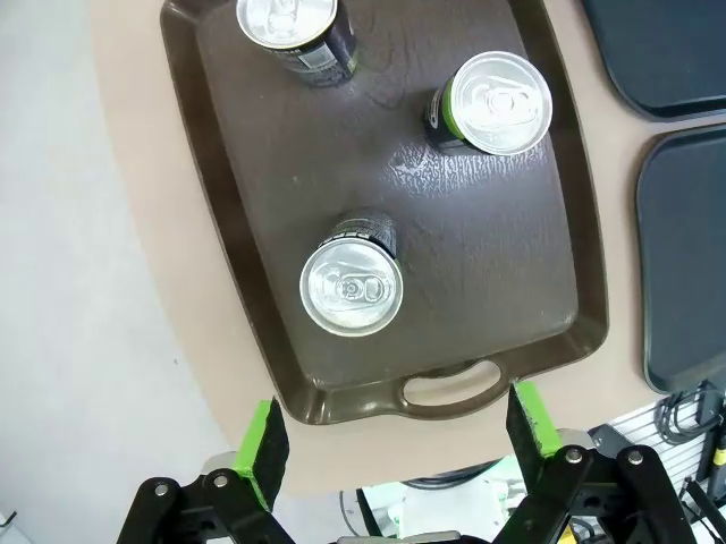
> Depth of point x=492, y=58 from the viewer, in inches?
7 inches
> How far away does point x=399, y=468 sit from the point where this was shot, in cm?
40 centimeters
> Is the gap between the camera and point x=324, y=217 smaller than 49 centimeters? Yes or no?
yes
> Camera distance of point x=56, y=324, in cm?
35 centimeters
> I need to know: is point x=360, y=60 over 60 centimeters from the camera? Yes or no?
no
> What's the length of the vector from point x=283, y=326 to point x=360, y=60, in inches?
9 inches
